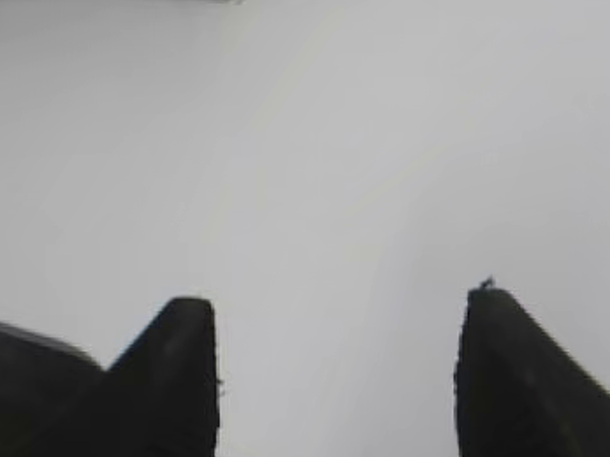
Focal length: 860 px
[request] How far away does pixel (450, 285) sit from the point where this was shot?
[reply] 0.353 meters
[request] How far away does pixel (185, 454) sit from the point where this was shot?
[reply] 0.101 meters
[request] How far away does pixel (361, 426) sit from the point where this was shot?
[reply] 0.331 meters
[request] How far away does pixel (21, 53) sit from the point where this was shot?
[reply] 0.408 meters
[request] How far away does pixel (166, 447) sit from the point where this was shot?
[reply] 0.092 meters
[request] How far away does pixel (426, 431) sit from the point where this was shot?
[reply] 0.329 meters
